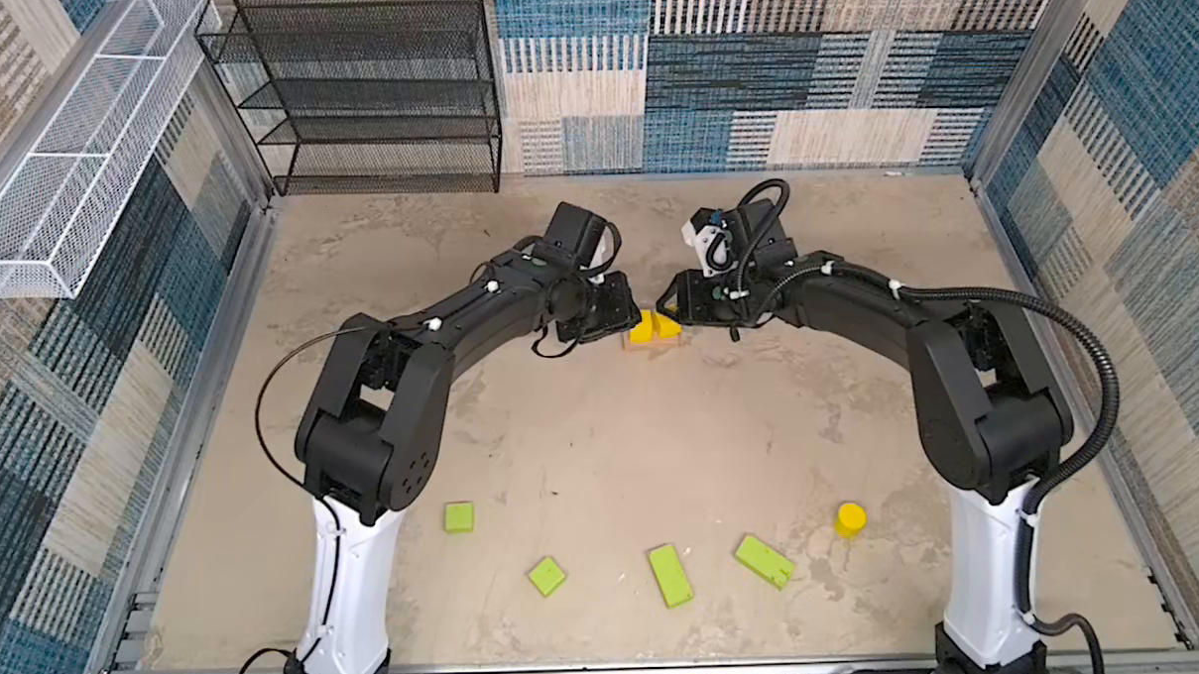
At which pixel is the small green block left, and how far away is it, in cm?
(459, 516), 87.3 cm
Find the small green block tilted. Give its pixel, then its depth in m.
(545, 576), 0.834 m
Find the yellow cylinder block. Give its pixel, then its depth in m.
(852, 516), 0.857 m
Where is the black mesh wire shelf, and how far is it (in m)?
(343, 80), 1.122 m
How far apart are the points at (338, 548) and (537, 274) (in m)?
0.295
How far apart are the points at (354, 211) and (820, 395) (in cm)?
75.1
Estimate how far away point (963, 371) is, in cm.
55.6
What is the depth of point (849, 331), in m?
0.693
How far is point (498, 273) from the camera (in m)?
0.723
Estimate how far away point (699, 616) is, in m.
0.816
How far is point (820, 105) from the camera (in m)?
1.177
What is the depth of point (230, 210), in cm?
119.8
